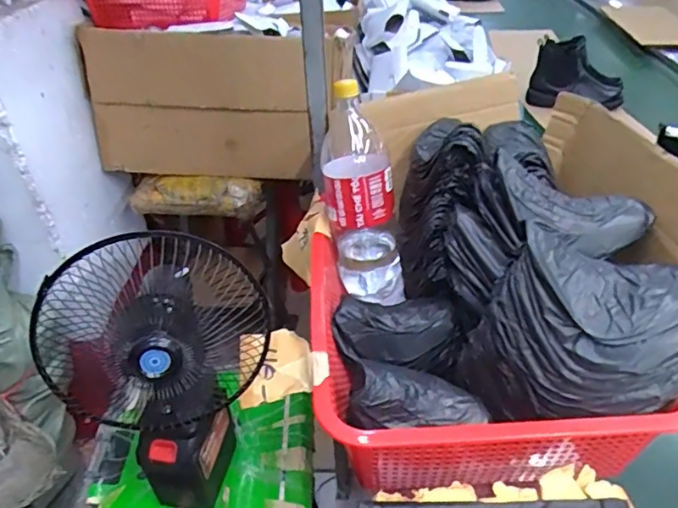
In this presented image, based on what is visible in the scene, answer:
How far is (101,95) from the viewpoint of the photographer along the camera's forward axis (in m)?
1.185

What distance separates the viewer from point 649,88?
1866 millimetres

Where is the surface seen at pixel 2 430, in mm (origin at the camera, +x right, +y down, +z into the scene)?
(-612, 321, 974)

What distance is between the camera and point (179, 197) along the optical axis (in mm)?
1304

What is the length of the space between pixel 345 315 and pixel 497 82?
425 mm

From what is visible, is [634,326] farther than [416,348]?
No

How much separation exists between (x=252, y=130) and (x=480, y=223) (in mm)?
835

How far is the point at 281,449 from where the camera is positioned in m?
0.752

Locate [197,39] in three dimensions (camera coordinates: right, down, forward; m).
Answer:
(-0.320, -0.487, 1.214)

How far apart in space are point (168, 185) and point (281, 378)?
89.8 centimetres

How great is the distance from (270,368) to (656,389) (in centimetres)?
36.6

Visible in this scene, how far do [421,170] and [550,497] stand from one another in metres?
0.403

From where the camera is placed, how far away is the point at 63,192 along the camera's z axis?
1.254 m

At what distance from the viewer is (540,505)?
1.587 ft

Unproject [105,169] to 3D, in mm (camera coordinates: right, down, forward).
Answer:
(-583, -211, 1339)

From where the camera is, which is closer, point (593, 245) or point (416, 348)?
point (593, 245)

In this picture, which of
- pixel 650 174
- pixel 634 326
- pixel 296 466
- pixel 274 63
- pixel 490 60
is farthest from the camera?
pixel 490 60

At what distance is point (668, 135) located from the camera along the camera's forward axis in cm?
100.8

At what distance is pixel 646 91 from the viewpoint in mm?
1869

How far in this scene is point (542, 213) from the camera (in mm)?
557

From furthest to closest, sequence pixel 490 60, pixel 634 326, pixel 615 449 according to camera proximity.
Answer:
pixel 490 60
pixel 615 449
pixel 634 326

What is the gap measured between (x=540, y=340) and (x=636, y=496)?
0.280 meters

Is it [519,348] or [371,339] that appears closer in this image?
[519,348]
